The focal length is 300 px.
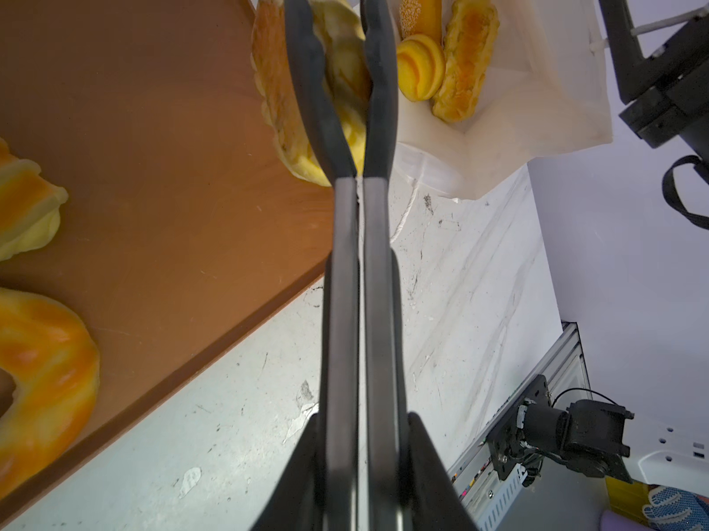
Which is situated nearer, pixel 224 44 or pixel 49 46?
pixel 49 46

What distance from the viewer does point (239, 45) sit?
0.912 ft

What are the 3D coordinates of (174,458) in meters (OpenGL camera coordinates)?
(-0.131, -0.132, -0.226)

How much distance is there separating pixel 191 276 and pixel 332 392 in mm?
209

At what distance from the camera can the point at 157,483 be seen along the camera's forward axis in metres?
0.22

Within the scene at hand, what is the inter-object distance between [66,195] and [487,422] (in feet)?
1.74

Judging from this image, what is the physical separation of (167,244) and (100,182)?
56mm

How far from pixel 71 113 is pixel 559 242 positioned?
0.79 metres

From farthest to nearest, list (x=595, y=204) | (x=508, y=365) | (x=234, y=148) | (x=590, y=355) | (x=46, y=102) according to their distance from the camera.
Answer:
(x=590, y=355) > (x=595, y=204) > (x=508, y=365) > (x=234, y=148) > (x=46, y=102)

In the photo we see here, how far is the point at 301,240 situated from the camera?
0.973ft

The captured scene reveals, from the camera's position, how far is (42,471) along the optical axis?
0.609ft

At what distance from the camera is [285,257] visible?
28.6cm

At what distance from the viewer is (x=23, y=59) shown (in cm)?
19.6

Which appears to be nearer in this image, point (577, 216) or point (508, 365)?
point (508, 365)

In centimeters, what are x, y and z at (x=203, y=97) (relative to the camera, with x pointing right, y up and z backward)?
(-12.7, 13.3, -25.6)

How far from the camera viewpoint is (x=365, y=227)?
0.08m

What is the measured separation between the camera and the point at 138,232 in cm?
22.2
